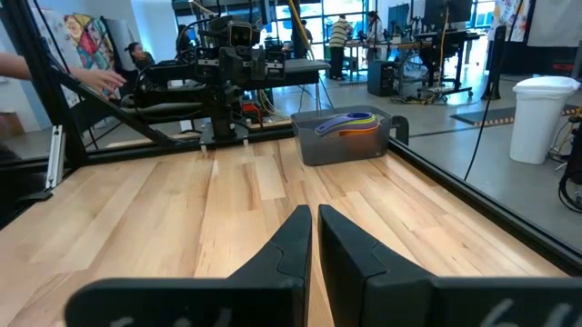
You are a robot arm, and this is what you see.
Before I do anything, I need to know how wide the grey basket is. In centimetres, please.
19.5
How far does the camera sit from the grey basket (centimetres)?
59.1
